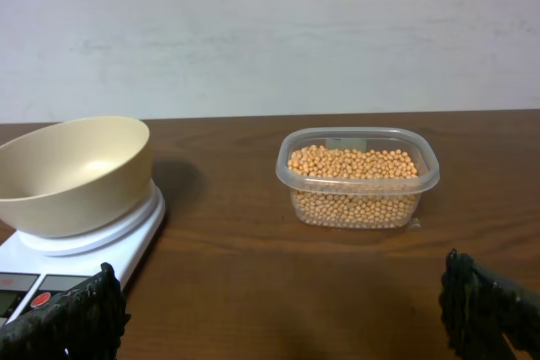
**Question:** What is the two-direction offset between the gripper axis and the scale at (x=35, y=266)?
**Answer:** 22.9 cm to the left, 13.3 cm down

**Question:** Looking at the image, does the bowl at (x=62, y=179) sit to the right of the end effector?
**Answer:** no

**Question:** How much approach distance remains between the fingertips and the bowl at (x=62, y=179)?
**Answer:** around 27.9 cm

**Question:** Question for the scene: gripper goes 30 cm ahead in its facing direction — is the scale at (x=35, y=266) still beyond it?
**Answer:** no

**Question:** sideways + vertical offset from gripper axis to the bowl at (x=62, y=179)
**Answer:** 25.7 cm to the left, 9.1 cm down

